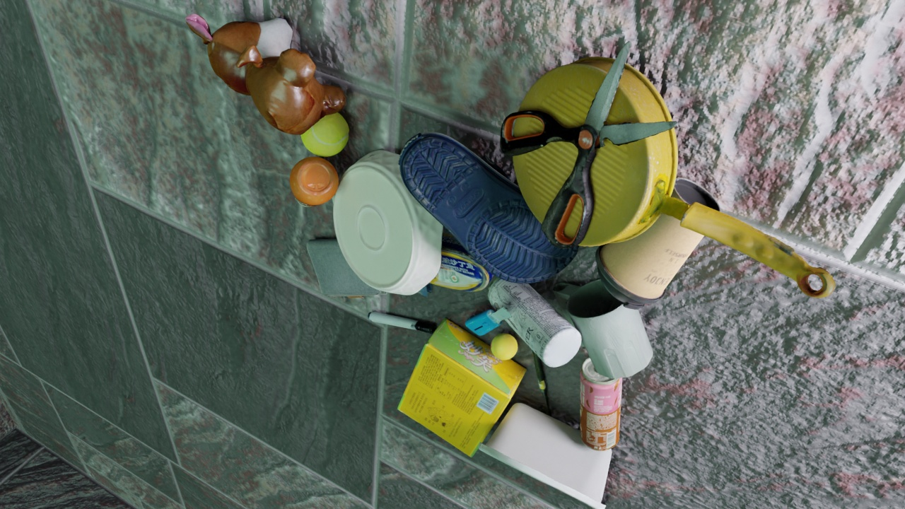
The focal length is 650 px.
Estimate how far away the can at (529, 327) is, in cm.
85.3
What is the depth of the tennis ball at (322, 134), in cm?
88.8
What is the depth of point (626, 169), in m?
0.61
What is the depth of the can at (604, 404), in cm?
93.5
